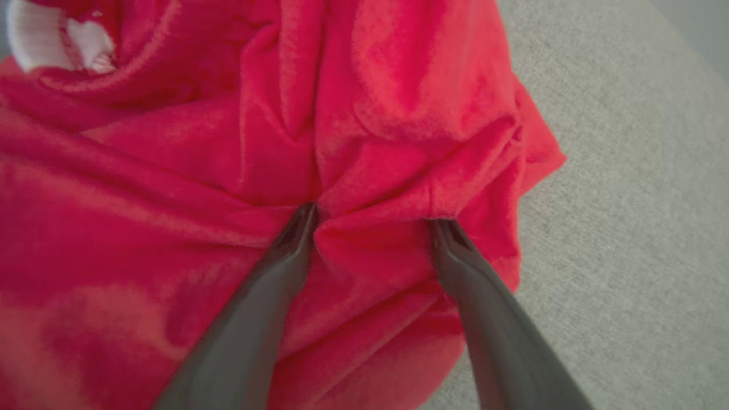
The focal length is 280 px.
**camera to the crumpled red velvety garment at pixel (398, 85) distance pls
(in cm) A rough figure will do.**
7 centimeters.

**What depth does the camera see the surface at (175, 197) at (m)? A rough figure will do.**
0.09 meters.

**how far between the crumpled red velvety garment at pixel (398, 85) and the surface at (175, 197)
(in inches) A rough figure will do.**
3 inches.

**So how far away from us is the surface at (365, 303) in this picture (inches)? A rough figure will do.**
3 inches.

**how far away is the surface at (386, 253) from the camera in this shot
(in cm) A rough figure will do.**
9 centimeters.

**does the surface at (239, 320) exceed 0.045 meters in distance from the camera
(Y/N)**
Y.

